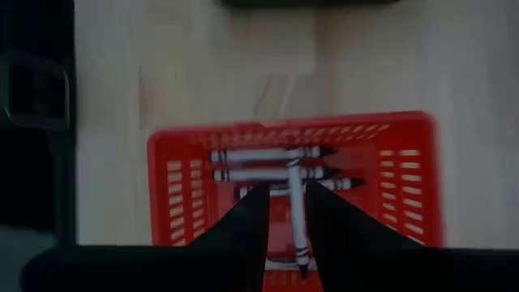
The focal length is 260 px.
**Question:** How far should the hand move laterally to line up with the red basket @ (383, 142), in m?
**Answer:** 0.069 metres to the right

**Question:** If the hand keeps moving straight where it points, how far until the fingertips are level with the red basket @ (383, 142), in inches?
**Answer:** 2.7 inches

